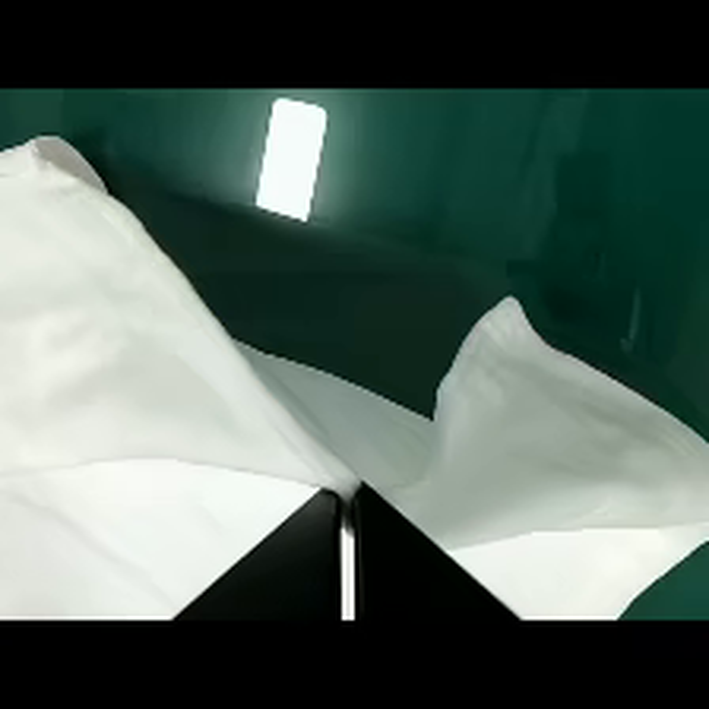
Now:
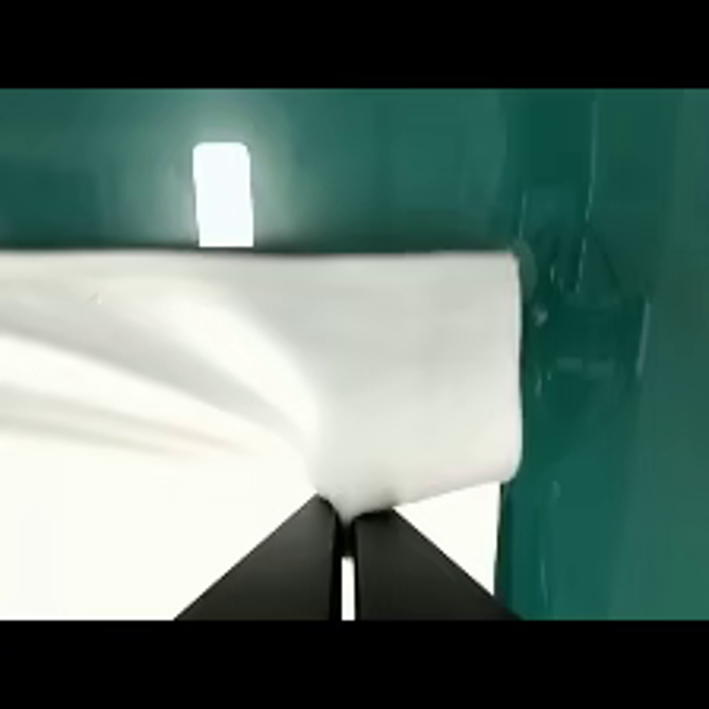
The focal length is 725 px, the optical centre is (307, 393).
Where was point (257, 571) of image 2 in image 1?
on the gripper
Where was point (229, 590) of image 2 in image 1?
on the gripper
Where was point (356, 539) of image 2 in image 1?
on the gripper
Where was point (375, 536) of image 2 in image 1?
on the gripper
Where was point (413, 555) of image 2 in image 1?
on the gripper
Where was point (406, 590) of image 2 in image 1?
on the gripper
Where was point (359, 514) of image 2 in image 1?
on the gripper
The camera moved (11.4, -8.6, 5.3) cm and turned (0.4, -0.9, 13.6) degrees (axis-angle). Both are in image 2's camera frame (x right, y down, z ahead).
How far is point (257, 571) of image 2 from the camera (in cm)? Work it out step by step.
In image 1: it moves with the camera, so can't triangulate
Depth by eye ≈ 11.8 cm
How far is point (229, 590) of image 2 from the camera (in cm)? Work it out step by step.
In image 1: it moves with the camera, so can't triangulate
Depth by eye ≈ 11.1 cm
